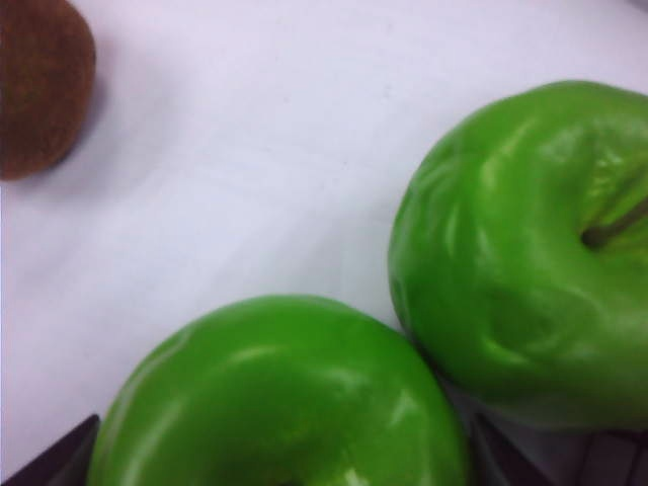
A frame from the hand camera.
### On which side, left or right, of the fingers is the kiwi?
left

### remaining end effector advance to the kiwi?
around 9.0 centimeters

